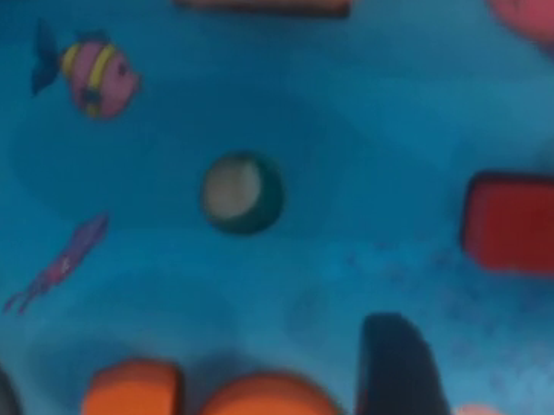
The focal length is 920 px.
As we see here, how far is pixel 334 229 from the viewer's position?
13.9 centimetres

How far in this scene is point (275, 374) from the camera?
0.141 metres

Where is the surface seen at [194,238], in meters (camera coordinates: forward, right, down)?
(0.139, -0.012, 0.005)

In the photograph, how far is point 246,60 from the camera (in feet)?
0.442

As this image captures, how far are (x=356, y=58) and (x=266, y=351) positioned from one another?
0.046 meters

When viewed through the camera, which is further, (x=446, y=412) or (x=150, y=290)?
(x=150, y=290)

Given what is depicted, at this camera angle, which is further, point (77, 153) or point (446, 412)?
point (77, 153)

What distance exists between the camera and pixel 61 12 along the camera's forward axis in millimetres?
133

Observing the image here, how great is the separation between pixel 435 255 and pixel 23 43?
0.069 metres

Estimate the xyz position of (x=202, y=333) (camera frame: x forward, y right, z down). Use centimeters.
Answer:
(14.1, -1.1, 1.9)

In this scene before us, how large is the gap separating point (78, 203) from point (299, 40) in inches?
1.62

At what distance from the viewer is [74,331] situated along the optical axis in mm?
141

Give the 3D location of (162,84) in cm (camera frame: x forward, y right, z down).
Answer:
(13.5, -1.7, -1.8)

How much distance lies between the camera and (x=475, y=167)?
0.451 ft

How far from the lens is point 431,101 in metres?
0.136

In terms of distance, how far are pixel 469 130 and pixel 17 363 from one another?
0.077 meters

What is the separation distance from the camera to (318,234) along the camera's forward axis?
13.9cm

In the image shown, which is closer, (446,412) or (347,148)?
(446,412)

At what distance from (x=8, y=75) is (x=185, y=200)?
0.032 m

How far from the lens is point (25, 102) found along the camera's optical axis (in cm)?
13.5
